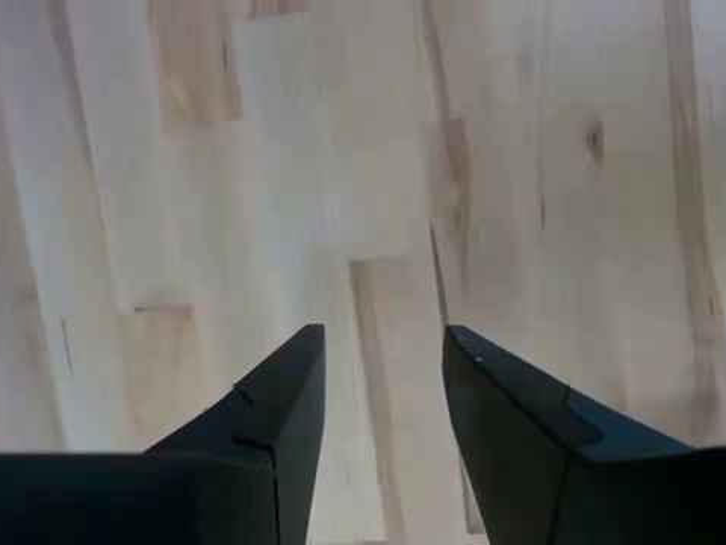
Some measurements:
Query: distance from camera to the spot at column 418, row 371?
Result: 25.9cm
Query: In this picture, how far from the camera is the spot at column 366, row 439?
Result: 26.5cm
Query: how far is it the spot at column 418, row 371 to the spot at column 619, row 300
Result: 10.6cm
Query: I want to know how far the spot at column 598, row 179 is from the camera.
Result: 24.2cm
Query: How much distance separates the camera from the spot at column 508, row 342?
Result: 25.4cm
Query: How far does the camera sit from the spot at column 619, row 300?
Result: 24.7cm
Query: How far off is the spot at column 366, row 439 from the spot at column 112, row 238?
Result: 17.5cm
Query: Between the spot at column 76, row 311 and the spot at column 598, row 179, how far is it?
Result: 28.4cm
